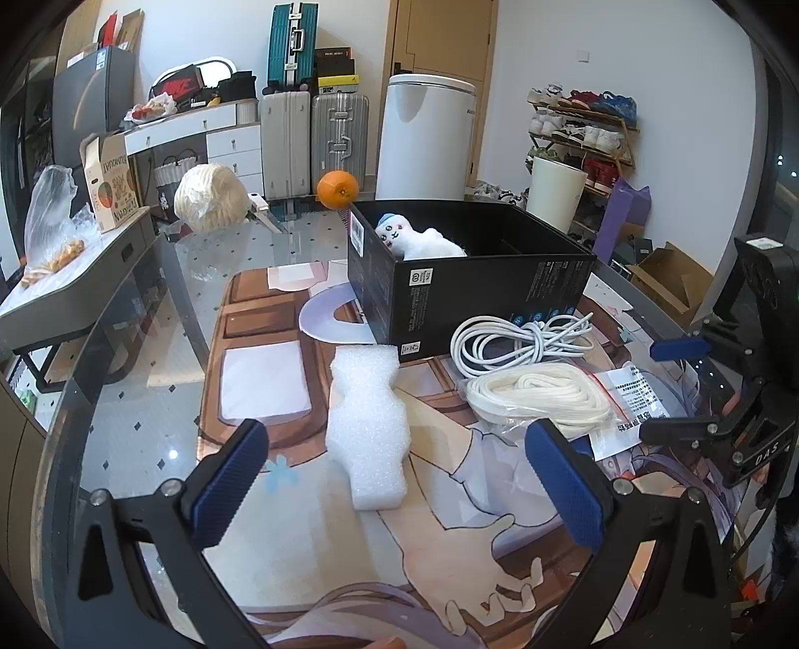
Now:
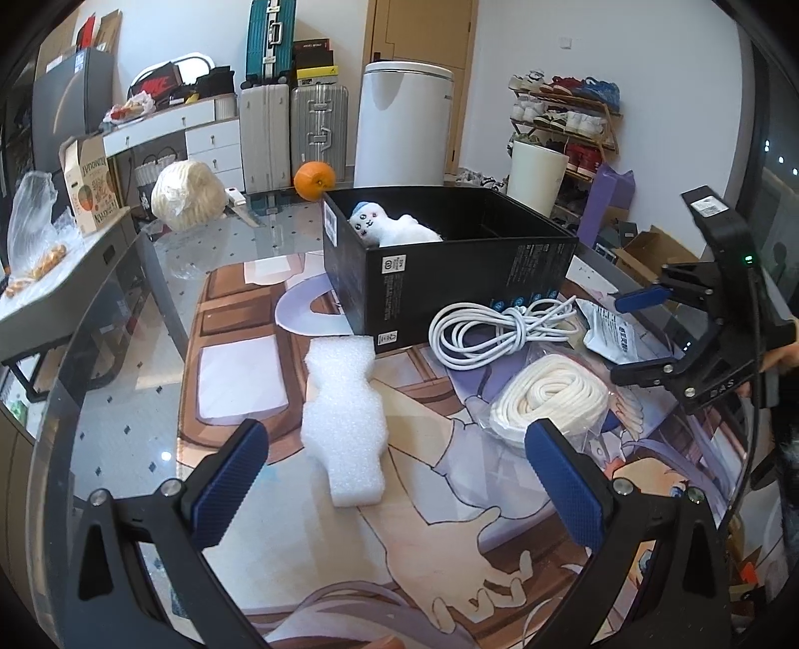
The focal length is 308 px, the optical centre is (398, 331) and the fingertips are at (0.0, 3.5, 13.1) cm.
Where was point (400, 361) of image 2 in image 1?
[422, 371]
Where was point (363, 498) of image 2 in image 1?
[384, 502]
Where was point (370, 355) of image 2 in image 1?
[394, 364]
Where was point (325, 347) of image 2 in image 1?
[350, 354]
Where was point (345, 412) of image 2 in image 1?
[369, 418]
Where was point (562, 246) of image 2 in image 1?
[580, 263]
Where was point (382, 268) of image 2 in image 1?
[410, 280]
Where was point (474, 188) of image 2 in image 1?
[495, 204]
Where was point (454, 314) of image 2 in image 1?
[475, 327]
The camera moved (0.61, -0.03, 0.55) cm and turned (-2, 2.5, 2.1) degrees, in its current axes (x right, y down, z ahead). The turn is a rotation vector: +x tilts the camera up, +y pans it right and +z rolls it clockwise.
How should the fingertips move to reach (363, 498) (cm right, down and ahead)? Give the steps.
In image 1: (384, 502)
Lens distortion: too large to triangulate
Depth by eye ≈ 11.3 cm
Right of the camera ≈ -1.4 cm
Down from the camera ≈ 6.9 cm
Offset = (right, down, depth) - fingertips = (-1.4, 6.9, 11.3) - (0.0, 3.5, 13.1) = (-1.4, 3.4, -1.8) cm
Is that point where the fingertips would close? no
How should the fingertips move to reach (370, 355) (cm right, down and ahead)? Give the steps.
In image 1: (394, 364)
Lens distortion: small
With the camera's turn undone = (394, 364) rotated by (2, -2.5, -2.1) degrees = (382, 354)
Shift in x = 382 - 370 = 12 px
Pixels from centre = 382 - 398 = -16 px
Depth = (focal length · move right - pixels from centre · move ahead) / shift = (308 · 0.61 - (-16) · 0.55) / 12 = (187.88 - (-8.8)) / 12 = 196.68 / 12 = 16.4 cm
Right of the camera = (x - centre x) · depth / focal length = (370 - 398) · 16.4 / 308 = -1.5 cm
Down from the camera = (y - centre y) · depth / focal length = (355 - 331) · 16.4 / 308 = 1.3 cm
Offset = (right, down, depth) - fingertips = (-1.5, 1.3, 16.4) - (0.0, 3.5, 13.1) = (-1.5, -2.2, 3.3) cm
Is that point where the fingertips would close? no
